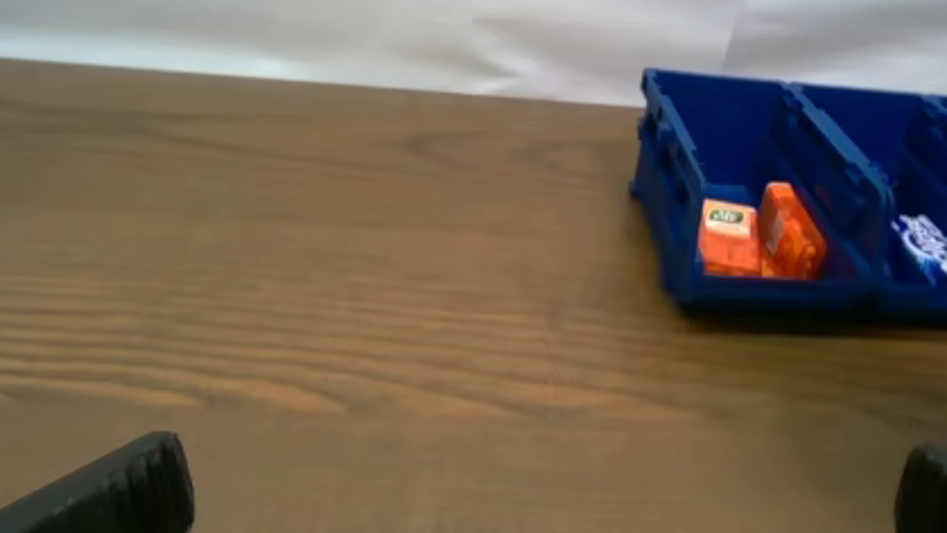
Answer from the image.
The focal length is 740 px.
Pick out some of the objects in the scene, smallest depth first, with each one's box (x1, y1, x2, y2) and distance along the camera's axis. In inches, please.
- orange box: [759, 183, 827, 280]; 15.4 in
- orange box: [698, 199, 762, 276]; 15.8 in

